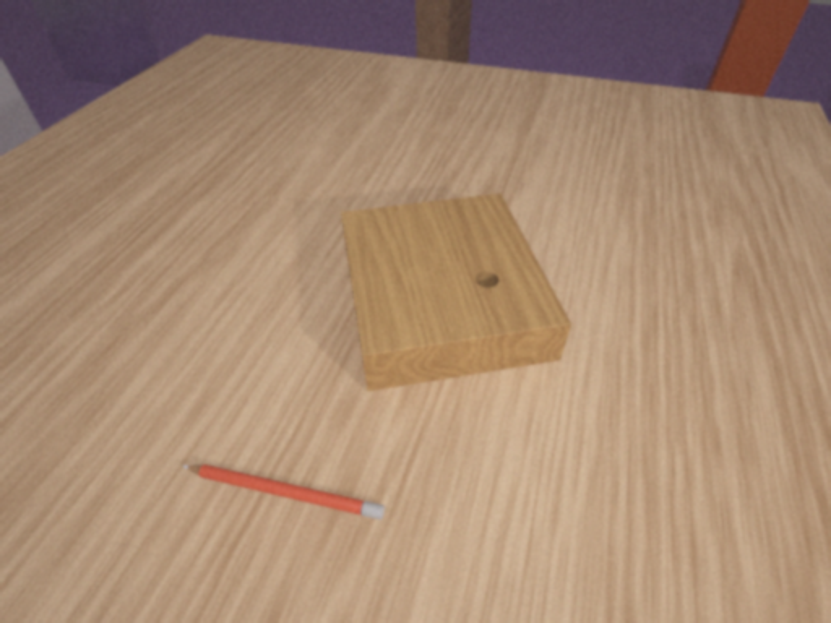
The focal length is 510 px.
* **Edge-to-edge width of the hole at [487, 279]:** 0.7 in
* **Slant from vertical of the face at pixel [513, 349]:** 0°
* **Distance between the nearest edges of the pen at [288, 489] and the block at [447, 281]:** 3.1 in
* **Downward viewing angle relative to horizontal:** 46°
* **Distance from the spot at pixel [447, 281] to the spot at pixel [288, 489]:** 7.1 in
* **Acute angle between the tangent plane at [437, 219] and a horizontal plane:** 0°
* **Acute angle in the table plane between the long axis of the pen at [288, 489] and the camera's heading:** 76°
